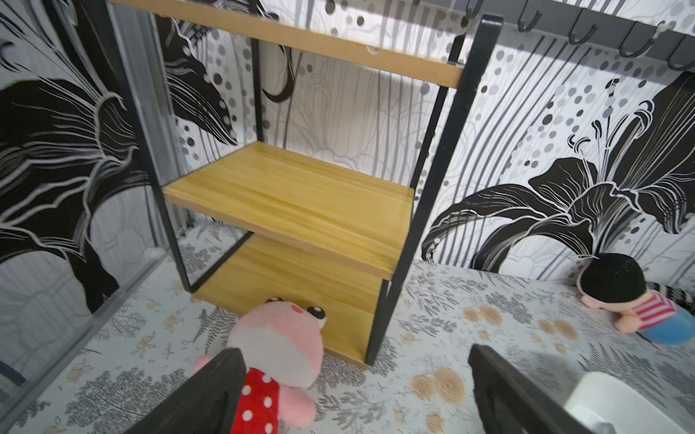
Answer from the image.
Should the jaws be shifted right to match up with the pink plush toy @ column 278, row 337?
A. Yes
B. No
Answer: B
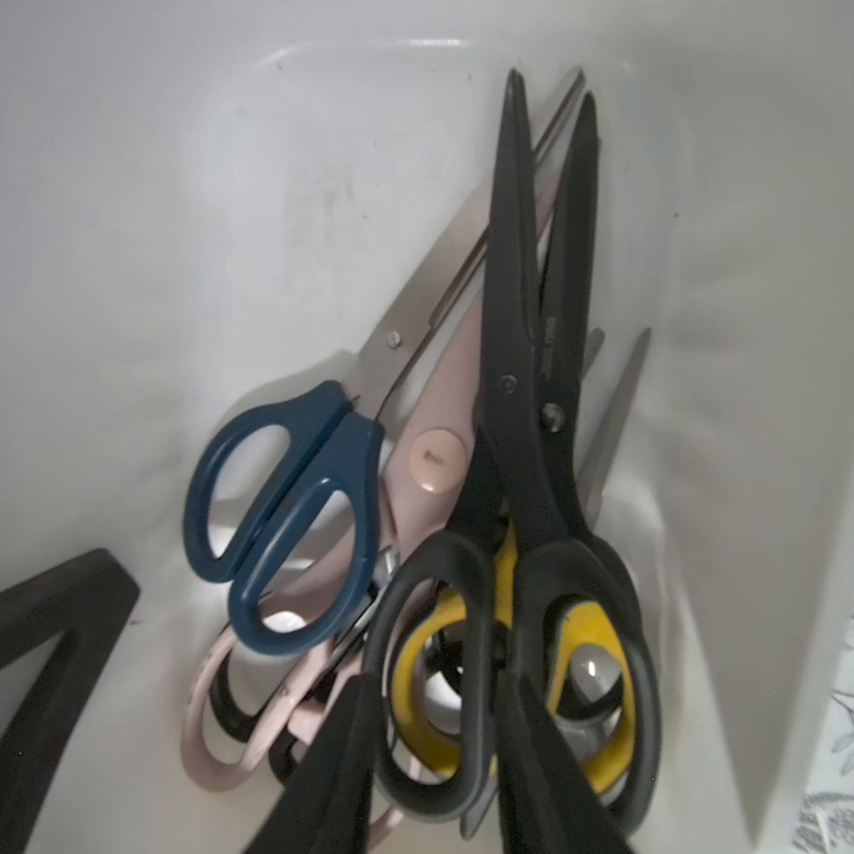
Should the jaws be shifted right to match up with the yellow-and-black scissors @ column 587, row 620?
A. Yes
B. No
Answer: A
